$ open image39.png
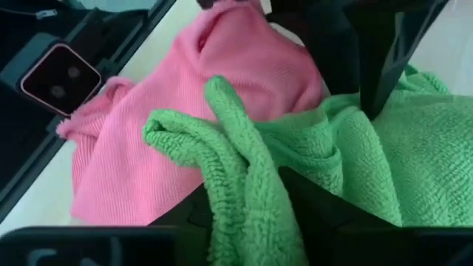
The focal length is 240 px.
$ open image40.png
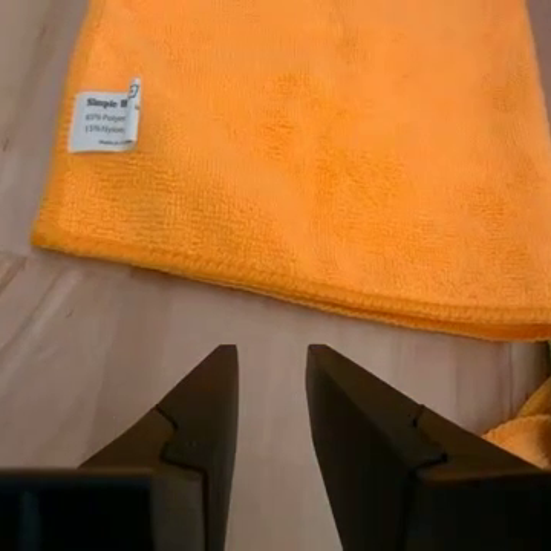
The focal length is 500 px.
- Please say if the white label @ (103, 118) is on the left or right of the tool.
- left
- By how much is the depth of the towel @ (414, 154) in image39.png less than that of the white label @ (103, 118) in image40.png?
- 0.048 meters
